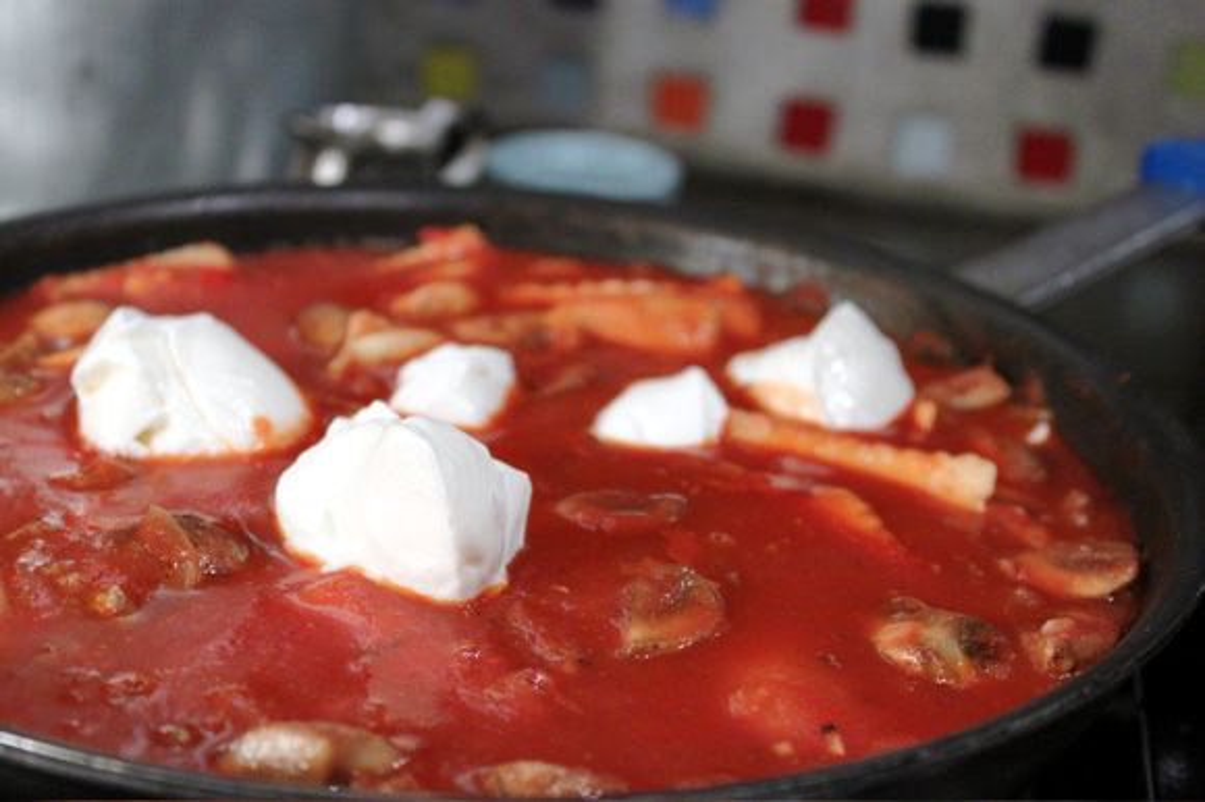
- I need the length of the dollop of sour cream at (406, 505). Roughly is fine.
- 5 cm
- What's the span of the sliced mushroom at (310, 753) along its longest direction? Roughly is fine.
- 4 cm
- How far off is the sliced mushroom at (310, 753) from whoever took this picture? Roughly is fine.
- 41 cm
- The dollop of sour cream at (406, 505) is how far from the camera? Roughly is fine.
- 46 cm
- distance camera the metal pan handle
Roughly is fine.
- 65 cm
